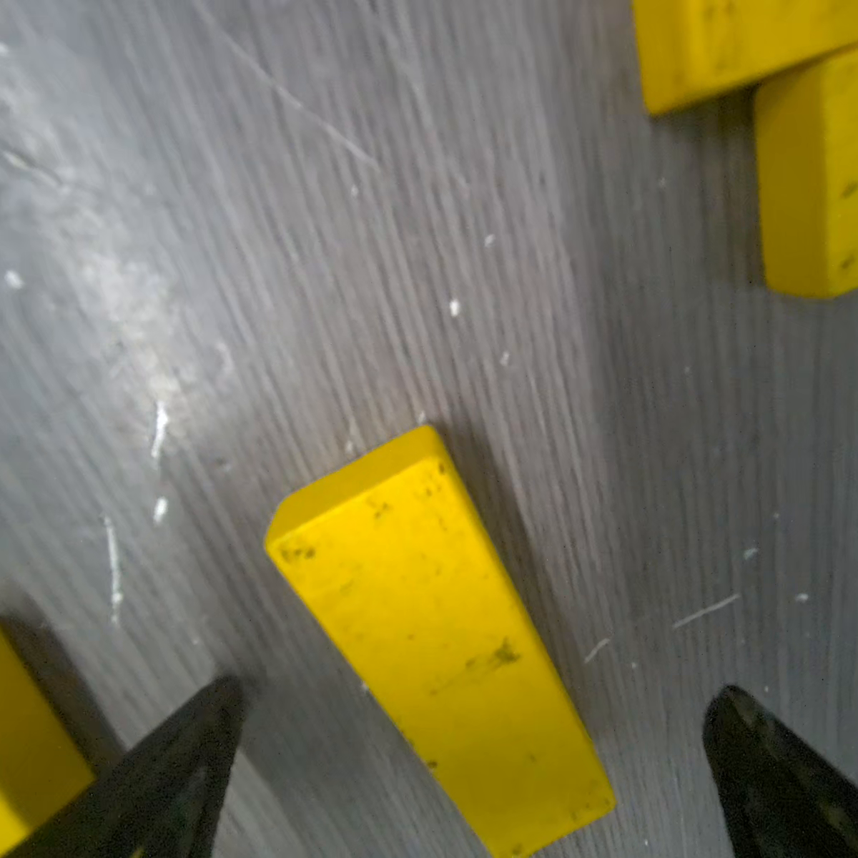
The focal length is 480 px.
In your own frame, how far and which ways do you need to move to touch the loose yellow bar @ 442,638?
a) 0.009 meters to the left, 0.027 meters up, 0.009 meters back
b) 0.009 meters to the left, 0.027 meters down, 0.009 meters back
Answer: a)
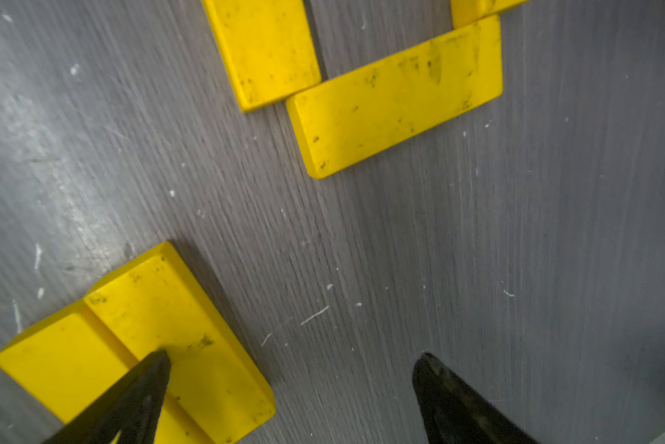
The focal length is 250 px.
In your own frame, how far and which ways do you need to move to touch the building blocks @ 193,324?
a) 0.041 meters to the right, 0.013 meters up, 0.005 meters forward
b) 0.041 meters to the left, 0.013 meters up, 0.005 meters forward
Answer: b)
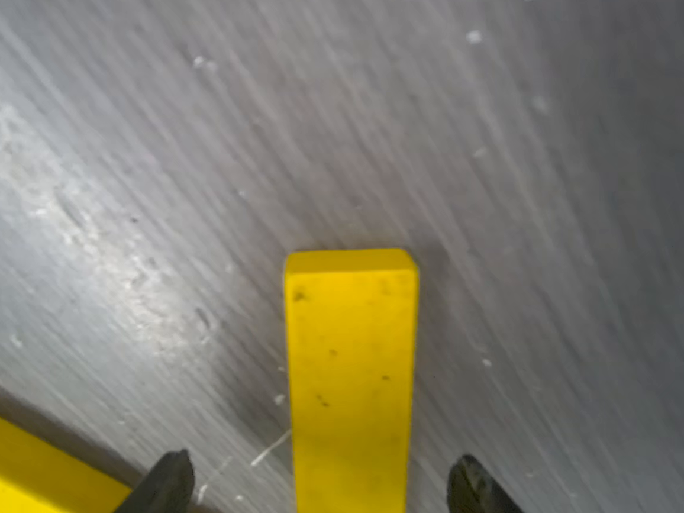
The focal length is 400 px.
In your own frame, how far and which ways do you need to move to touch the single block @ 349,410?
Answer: 0.002 meters to the right, 0.014 meters up, 0.004 meters forward
